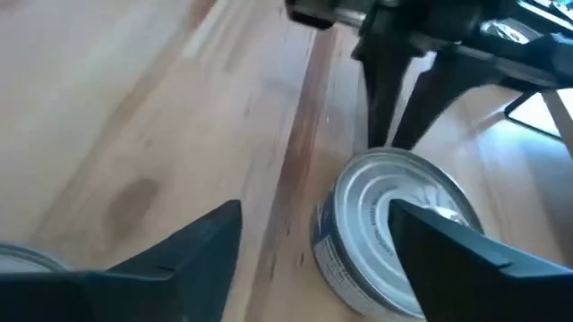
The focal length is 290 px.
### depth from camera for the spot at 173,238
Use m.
0.07

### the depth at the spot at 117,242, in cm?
13

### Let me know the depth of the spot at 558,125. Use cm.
23

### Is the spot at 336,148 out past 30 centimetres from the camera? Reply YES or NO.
NO

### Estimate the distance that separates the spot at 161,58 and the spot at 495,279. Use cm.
20

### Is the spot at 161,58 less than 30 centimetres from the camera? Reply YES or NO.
YES

